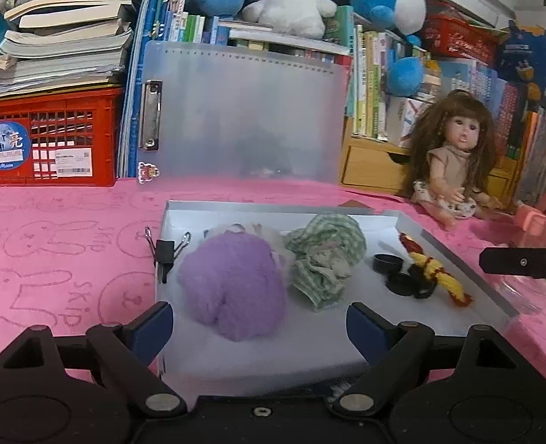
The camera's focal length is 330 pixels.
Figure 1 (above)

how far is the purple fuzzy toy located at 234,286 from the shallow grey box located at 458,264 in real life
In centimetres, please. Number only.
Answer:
25.1
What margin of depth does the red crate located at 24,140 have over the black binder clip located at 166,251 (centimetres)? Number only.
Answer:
13.1
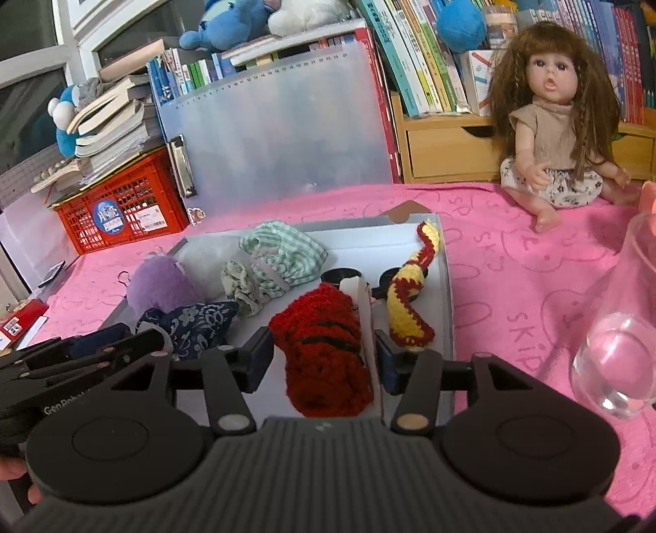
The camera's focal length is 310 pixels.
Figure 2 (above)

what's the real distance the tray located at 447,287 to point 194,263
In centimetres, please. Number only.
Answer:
22.5
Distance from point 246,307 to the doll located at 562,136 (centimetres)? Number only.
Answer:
39.1
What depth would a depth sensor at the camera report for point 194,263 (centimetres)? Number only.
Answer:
27.7
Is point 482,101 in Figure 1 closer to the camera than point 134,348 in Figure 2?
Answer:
no
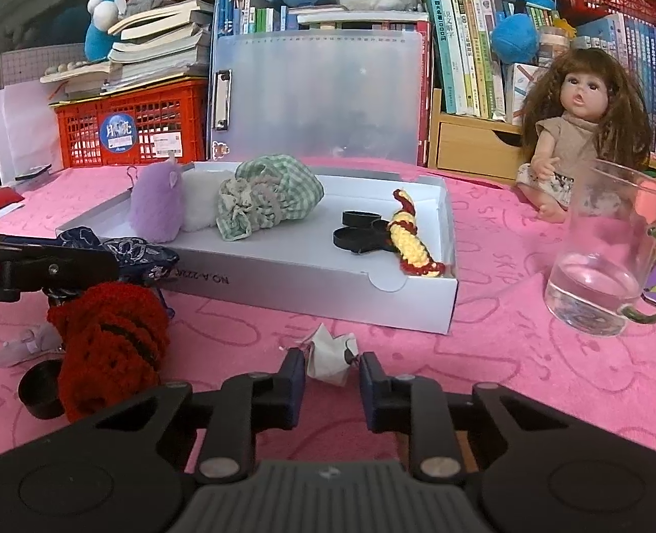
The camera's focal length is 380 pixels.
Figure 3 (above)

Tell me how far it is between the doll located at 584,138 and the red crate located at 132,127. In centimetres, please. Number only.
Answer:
72.8
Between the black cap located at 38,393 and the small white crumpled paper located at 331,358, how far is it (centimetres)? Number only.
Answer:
15.3
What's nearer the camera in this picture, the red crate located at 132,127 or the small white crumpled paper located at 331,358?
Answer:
small white crumpled paper
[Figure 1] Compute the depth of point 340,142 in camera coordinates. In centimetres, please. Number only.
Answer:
53.4
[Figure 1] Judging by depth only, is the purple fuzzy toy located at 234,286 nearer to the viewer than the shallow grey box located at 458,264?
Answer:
yes
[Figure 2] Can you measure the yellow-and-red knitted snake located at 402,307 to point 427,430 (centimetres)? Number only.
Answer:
14.2
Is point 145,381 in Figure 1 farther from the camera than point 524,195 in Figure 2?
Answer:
no
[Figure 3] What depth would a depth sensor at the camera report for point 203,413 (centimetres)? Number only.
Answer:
8.2
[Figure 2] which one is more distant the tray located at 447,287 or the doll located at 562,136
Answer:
doll
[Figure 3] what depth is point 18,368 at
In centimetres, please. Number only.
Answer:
16.1
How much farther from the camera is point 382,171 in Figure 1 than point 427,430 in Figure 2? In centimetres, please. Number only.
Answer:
53.4
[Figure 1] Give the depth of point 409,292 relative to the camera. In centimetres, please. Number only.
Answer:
29.8
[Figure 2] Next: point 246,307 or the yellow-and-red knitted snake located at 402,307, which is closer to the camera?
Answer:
yellow-and-red knitted snake located at 402,307
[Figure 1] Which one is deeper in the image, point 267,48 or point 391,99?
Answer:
point 391,99
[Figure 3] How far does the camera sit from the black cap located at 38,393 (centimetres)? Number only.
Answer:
14.4
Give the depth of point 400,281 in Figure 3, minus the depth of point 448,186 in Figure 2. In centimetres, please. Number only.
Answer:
-17.3
